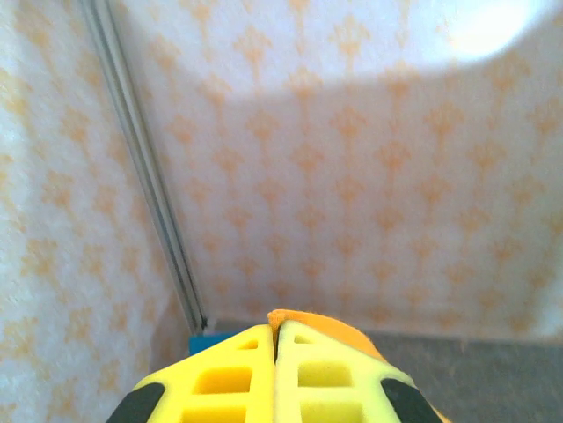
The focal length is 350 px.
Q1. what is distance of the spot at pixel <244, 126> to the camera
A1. ~22.9 in

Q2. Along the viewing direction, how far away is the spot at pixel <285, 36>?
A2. ~19.6 in

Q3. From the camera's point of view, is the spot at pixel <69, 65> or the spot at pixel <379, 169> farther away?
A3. The spot at pixel <379, 169>

